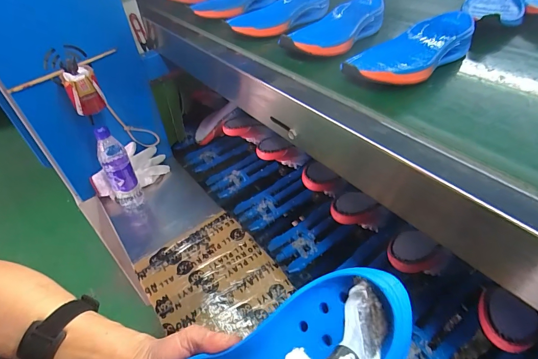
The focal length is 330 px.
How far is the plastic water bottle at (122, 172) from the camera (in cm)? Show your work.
Edges: (100, 127), (135, 207)
Real size ≈ 20.8 cm
Apparent size = sqrt((135 - 100)^2 + (207 - 127)^2) = 87 px
Depth = focal length * real size / apparent size = 330 * 20.8 / 87 = 78.9 cm
